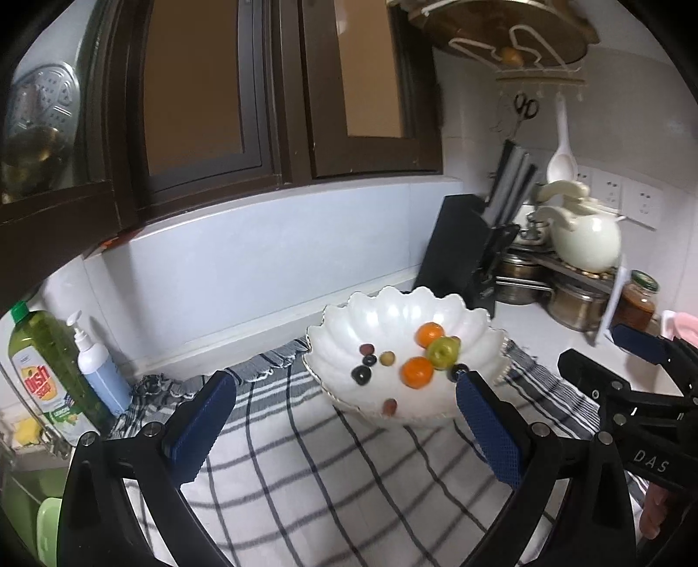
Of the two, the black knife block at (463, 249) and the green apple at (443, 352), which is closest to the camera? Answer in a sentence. Of the black knife block at (463, 249) and the green apple at (443, 352), nearest the camera position is the green apple.
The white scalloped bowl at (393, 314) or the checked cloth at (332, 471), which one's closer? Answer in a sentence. Of the checked cloth at (332, 471) and the white scalloped bowl at (393, 314), the lower depth value goes to the checked cloth.
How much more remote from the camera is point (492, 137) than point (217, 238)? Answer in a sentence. Along the optical axis, point (492, 137) is offset behind point (217, 238) by 164 millimeters.
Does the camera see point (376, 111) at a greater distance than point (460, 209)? yes
